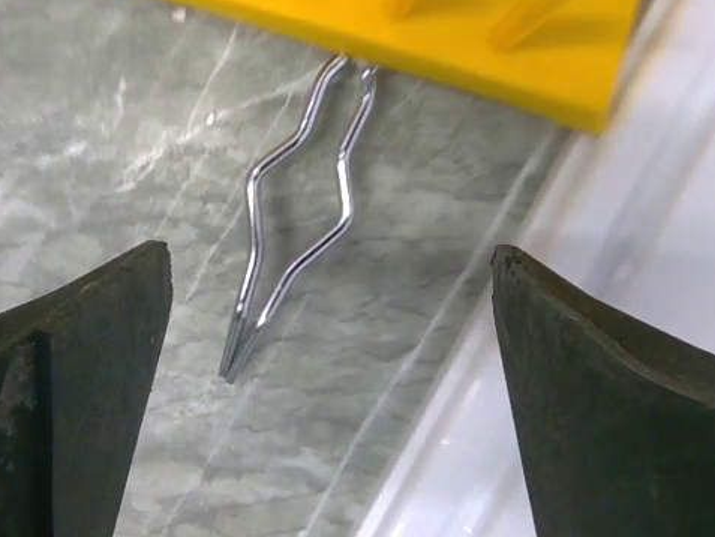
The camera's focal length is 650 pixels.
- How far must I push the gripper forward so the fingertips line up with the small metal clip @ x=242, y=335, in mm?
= 17
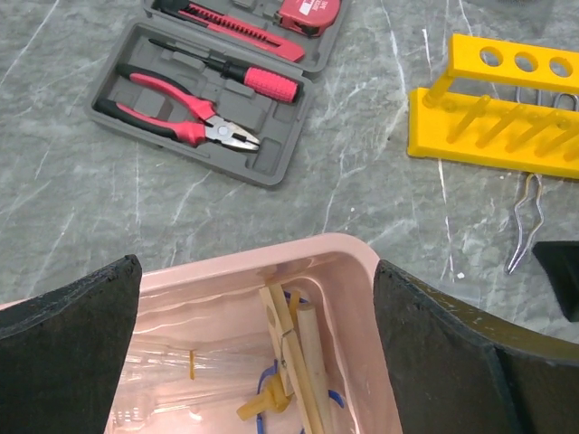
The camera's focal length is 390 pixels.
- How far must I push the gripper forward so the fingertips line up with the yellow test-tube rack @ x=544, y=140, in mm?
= 245
